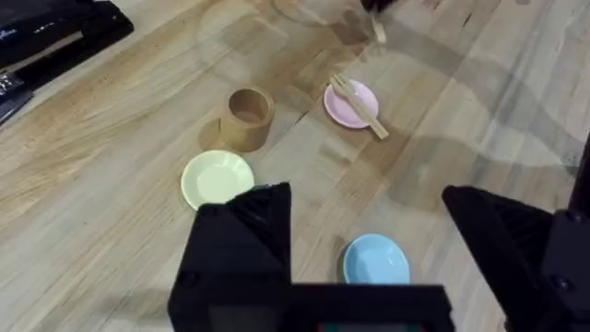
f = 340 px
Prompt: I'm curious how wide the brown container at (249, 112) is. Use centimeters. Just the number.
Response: 5.2

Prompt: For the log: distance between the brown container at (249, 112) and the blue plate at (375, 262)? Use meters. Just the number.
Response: 0.231

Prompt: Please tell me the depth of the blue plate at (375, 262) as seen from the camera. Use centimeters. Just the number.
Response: 38.4

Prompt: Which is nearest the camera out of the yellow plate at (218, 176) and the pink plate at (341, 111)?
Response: yellow plate

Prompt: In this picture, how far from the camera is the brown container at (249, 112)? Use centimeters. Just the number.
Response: 40.8

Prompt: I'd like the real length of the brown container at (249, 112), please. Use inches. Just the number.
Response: 2.9

